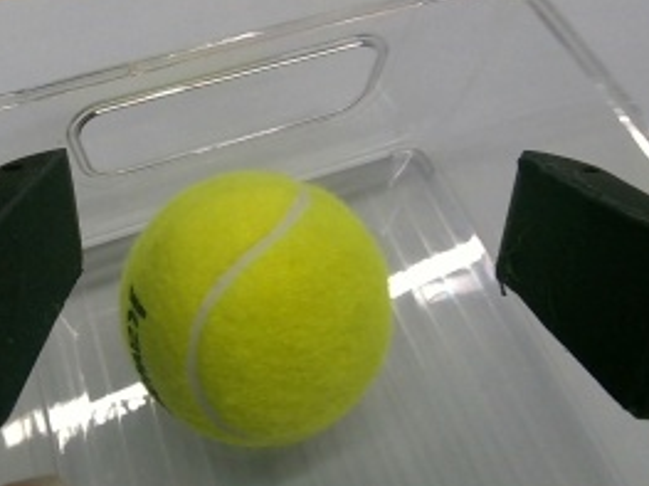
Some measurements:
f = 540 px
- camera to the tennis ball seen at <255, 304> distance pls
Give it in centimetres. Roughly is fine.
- 11 cm
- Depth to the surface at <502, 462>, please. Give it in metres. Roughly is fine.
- 0.16 m
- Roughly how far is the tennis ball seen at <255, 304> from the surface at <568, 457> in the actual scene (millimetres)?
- 113 mm
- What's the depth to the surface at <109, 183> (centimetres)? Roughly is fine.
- 18 cm
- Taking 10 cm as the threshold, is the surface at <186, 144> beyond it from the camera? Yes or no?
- Yes
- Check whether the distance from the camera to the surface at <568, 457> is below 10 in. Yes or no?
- Yes
